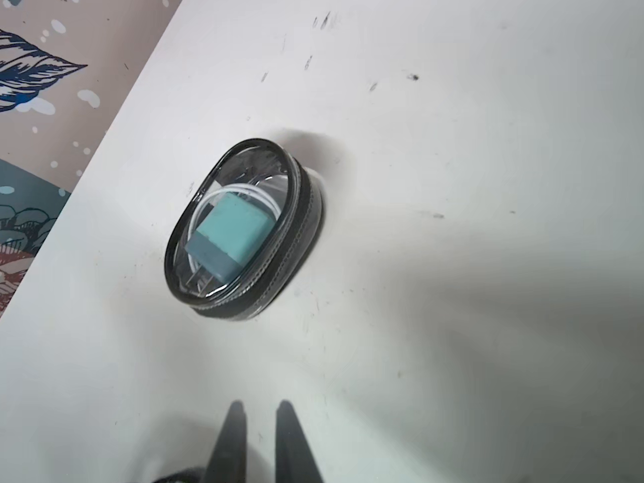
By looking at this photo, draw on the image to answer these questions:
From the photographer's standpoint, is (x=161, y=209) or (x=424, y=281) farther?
(x=161, y=209)

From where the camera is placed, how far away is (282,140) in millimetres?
239

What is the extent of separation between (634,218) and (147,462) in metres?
0.269

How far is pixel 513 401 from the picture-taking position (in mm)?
150

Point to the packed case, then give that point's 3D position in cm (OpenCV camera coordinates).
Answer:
[245,229], at (-4.3, -0.6, 18.1)

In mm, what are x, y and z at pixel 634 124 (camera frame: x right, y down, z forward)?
(128, -46, 167)

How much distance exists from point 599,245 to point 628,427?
0.061 m

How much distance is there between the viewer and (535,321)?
0.512 ft

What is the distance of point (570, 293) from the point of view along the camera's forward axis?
0.510ft

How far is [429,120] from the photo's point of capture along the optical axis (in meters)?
0.202

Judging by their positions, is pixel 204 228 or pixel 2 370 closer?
pixel 204 228

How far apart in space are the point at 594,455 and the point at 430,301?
0.068 metres

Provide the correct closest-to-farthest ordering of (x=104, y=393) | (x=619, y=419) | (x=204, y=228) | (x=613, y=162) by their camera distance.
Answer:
(x=619, y=419) < (x=613, y=162) < (x=204, y=228) < (x=104, y=393)

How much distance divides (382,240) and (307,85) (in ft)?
0.420

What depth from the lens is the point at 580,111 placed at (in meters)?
0.175

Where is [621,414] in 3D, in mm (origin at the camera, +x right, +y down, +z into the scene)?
(100, 55, 140)

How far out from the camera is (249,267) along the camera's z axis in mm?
173

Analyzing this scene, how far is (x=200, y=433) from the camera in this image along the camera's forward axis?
19.1 cm
